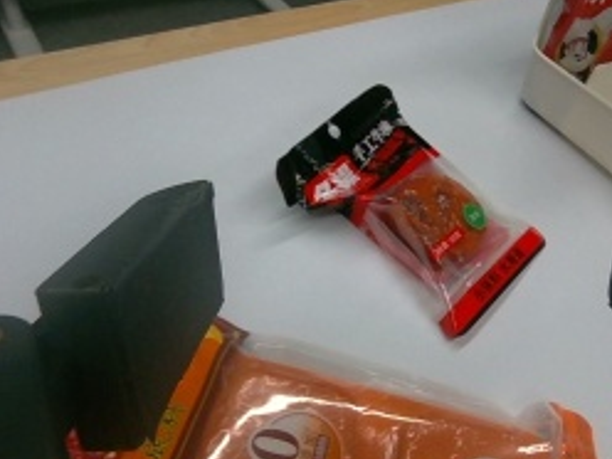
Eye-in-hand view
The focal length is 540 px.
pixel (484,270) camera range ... 296 mm.
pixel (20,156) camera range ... 341 mm.
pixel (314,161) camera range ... 320 mm.
